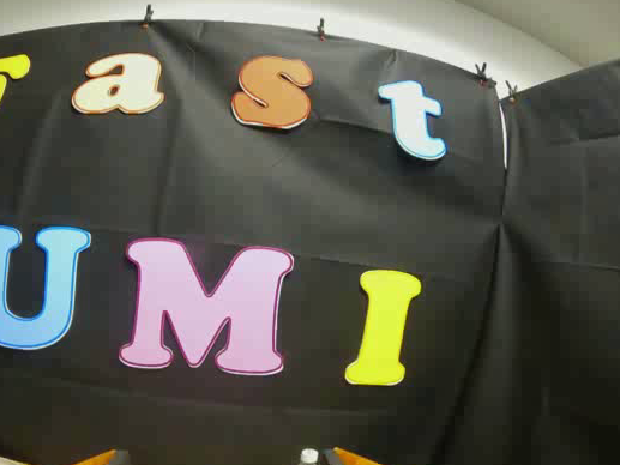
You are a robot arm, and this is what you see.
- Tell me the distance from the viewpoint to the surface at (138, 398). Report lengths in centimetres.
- 70.3 cm
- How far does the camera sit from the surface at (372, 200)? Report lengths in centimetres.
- 89.7 cm
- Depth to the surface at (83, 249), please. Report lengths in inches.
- 28.8 in
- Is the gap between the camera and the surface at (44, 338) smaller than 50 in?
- Yes
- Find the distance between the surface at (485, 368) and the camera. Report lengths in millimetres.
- 871 mm
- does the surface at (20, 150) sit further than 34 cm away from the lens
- Yes
